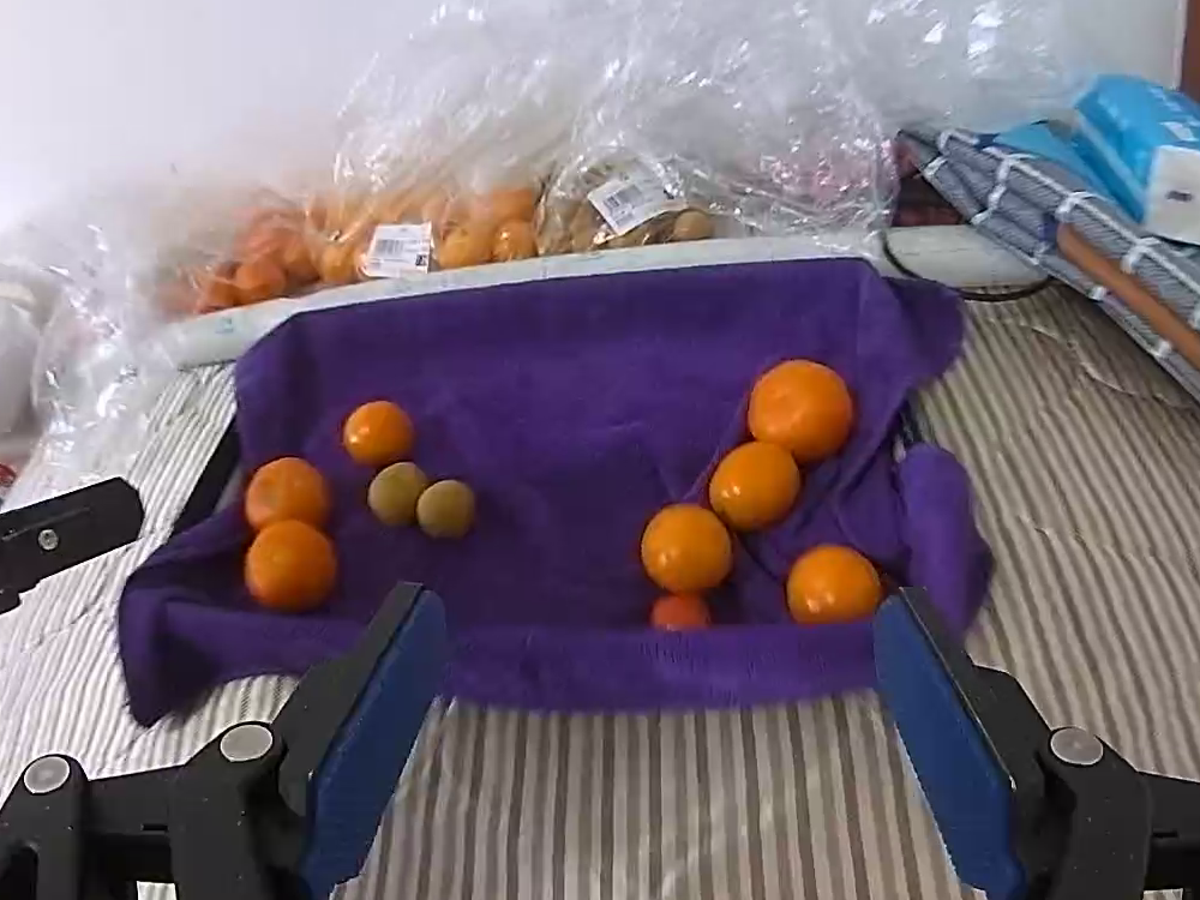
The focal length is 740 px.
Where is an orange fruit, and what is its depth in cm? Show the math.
Pixel: (801, 402)
Edges: (756, 384), (849, 434)
Apparent size = sqrt((849 - 756)^2 + (434 - 384)^2) = 106 px
Actual size ≈ 4.2 cm
Distance = focal length * actual size / apparent size = 740 * 4.2 / 106 = 29.3 cm
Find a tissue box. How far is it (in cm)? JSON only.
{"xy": [1187, 180], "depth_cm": 31.1}
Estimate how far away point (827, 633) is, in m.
0.214
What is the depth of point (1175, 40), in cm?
44.9
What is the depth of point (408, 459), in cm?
33.7
